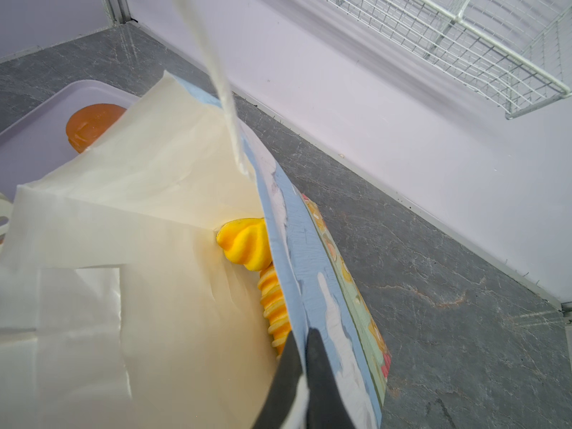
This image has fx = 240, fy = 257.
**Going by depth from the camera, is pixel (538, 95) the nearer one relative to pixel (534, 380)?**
Yes.

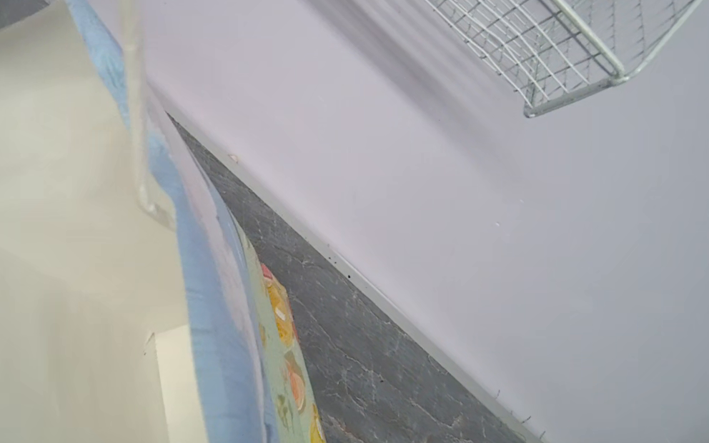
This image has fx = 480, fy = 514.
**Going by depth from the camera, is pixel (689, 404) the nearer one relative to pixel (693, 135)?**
No.

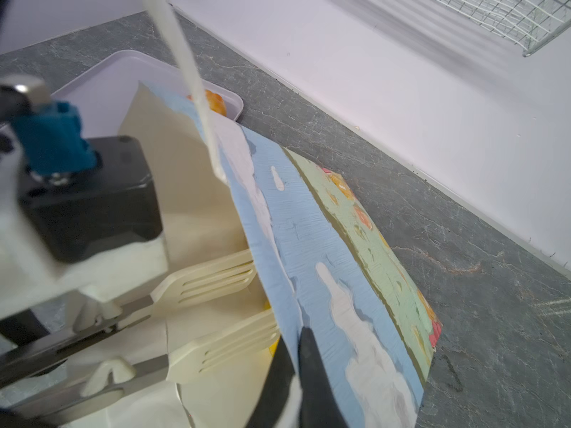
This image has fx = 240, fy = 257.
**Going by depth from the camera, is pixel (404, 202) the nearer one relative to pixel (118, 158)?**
No.

